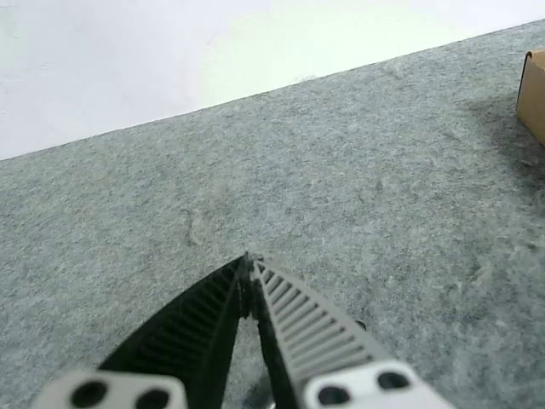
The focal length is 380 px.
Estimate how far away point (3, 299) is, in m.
0.29
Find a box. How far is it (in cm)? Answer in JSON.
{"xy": [530, 102], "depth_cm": 27.7}
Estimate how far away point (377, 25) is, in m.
0.40
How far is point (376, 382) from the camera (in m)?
0.07
